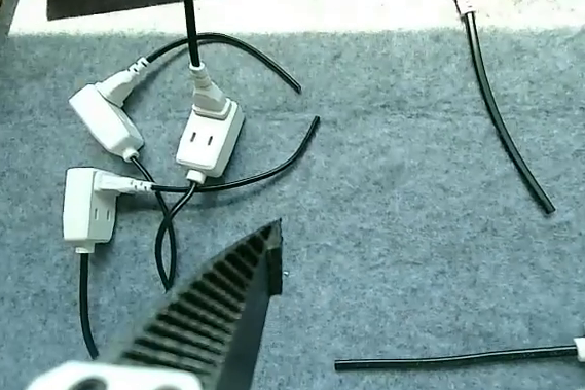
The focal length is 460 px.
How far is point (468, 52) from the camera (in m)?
0.286
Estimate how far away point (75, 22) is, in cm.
35.9
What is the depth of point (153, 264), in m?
0.314
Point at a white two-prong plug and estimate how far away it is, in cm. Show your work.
Location: (94, 188)
Edge pixels: (91, 252), (111, 173)
Size in pixels = sqrt((111 - 91)^2 + (252 - 173)^2) = 81 px
Real size ≈ 5.7 cm
Distance = focal length * real size / size in pixels = 460 * 5.7 / 81 = 32.4 cm
